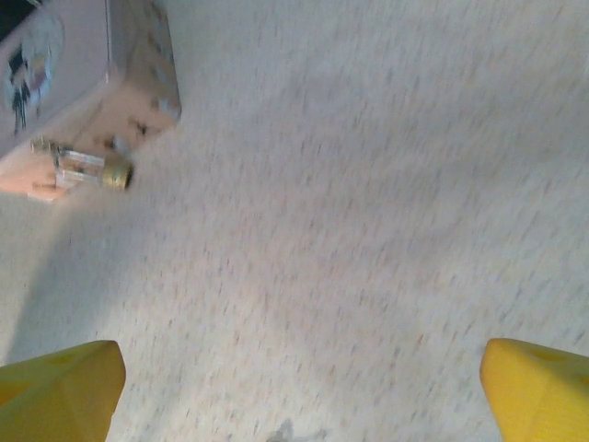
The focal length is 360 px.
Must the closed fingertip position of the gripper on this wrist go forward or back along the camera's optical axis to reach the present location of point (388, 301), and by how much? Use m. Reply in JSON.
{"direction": "forward", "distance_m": 0.152}

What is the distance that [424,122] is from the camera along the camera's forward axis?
0.857 feet

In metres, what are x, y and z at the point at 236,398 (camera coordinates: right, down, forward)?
(-0.047, 0.136, 0.282)

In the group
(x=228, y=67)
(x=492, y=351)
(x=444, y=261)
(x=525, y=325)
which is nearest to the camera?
(x=492, y=351)

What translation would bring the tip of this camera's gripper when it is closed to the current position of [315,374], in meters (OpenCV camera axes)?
(0.012, 0.072, 0.164)

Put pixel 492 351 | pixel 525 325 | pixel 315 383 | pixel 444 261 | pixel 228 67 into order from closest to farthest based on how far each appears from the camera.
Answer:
pixel 492 351, pixel 525 325, pixel 444 261, pixel 315 383, pixel 228 67

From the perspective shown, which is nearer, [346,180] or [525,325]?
[525,325]

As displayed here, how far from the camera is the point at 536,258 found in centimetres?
21.2

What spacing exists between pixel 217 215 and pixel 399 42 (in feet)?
0.694

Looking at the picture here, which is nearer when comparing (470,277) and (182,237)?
(470,277)

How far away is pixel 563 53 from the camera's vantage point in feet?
0.752

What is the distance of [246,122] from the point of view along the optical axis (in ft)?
1.118

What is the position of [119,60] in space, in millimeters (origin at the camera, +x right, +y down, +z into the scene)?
(-158, -147, 319)

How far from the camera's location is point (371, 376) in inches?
9.42

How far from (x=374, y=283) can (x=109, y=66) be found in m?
0.288

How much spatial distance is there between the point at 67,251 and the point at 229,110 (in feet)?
0.861

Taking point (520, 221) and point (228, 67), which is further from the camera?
point (228, 67)

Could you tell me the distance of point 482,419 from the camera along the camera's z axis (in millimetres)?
206

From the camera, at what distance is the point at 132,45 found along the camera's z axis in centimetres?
34.3

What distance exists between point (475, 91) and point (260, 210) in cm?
18.5

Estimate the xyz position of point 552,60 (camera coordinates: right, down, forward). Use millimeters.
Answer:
(167, -107, 231)

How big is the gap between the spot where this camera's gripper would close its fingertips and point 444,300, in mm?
166

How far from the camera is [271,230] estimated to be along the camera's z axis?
30.1 cm

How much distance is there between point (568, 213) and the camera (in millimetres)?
210

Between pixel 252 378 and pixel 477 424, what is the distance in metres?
0.156

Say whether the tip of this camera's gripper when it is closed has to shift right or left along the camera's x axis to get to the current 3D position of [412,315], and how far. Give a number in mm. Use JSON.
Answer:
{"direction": "right", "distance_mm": 75}

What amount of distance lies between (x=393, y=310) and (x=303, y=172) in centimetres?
13.0
